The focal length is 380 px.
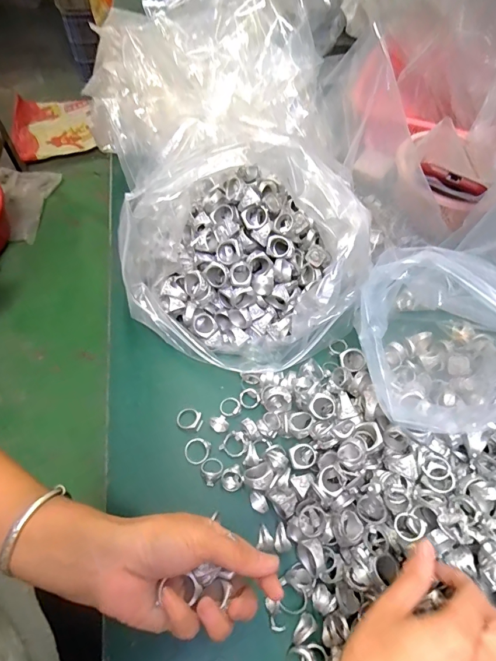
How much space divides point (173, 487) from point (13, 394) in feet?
3.223

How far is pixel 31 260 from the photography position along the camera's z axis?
1.332 metres

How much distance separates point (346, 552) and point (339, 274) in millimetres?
243

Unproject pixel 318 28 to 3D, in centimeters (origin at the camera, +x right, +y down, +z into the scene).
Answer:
(13.8, -58.8, 74.7)

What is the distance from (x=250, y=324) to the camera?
1.398 feet

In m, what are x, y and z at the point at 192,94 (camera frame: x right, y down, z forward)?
(-0.069, -0.292, 0.474)

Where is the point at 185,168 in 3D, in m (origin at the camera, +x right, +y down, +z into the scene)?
(-0.060, -0.155, 0.365)

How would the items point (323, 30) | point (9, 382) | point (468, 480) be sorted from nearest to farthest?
point (468, 480) → point (323, 30) → point (9, 382)

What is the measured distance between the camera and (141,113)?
48.0 centimetres

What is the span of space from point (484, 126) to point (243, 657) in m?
0.647

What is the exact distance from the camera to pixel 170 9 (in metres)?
0.596

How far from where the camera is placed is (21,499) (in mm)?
286

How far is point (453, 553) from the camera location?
11.51 inches

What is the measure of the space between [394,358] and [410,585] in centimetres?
23.8

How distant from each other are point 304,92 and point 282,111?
0.095 meters

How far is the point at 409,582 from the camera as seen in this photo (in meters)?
0.250

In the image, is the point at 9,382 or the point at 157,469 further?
the point at 9,382

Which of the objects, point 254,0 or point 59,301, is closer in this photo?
point 254,0

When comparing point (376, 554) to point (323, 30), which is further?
point (323, 30)

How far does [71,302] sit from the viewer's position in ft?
4.182

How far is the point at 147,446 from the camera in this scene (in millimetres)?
376

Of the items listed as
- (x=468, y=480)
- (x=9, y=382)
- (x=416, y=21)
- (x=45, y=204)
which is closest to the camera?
(x=468, y=480)

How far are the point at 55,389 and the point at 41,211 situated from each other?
2.319ft
